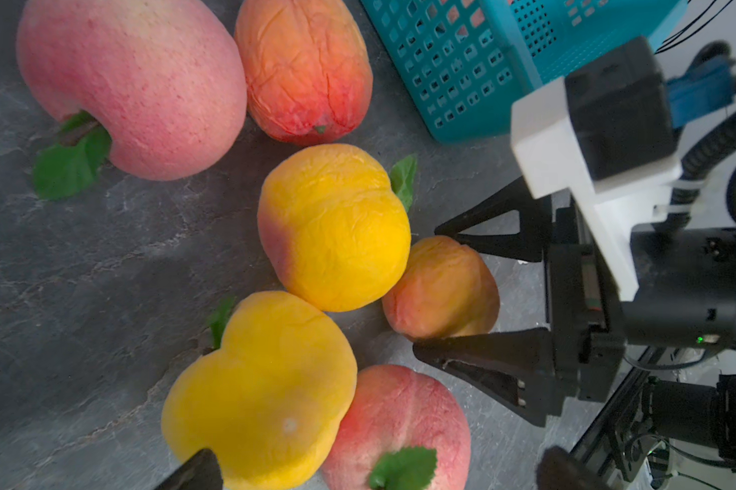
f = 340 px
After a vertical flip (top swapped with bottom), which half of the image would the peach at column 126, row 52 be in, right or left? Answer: Left
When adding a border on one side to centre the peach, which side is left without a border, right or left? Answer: Right
